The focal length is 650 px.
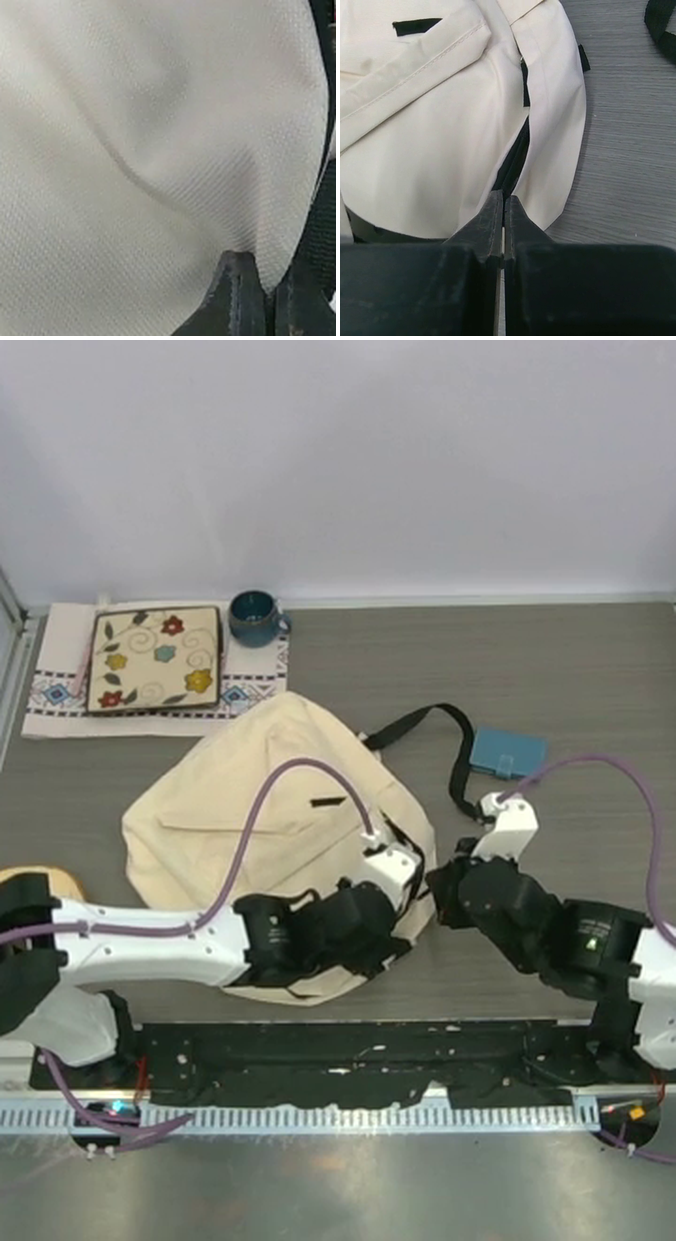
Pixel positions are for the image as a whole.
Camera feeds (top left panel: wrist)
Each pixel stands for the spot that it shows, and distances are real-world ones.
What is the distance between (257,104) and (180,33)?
2.7 centimetres

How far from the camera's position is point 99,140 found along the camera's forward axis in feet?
0.534

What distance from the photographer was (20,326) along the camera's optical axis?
0.160 meters

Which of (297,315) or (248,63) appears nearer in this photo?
(297,315)

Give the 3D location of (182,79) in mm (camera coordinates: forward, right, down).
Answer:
(160, 4, -21)

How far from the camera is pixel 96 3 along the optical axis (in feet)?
0.538

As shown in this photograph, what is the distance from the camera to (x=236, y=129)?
0.149 meters

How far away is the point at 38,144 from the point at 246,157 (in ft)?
0.167

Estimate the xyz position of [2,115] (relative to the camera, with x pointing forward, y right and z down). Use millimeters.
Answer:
(164, -39, -12)

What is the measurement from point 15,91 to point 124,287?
0.054 metres

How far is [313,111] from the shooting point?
0.147 metres

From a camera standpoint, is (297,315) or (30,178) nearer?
(297,315)

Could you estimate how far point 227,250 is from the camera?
5.75 inches

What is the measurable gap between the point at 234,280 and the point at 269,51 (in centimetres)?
5.7

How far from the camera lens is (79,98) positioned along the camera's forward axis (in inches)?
6.45

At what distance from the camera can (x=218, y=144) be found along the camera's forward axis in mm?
150

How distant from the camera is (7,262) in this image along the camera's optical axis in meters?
0.160

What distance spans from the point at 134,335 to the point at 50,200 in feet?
0.125

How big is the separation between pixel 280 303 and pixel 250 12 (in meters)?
0.071

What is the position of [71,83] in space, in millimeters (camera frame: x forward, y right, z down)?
(164, -23, -20)
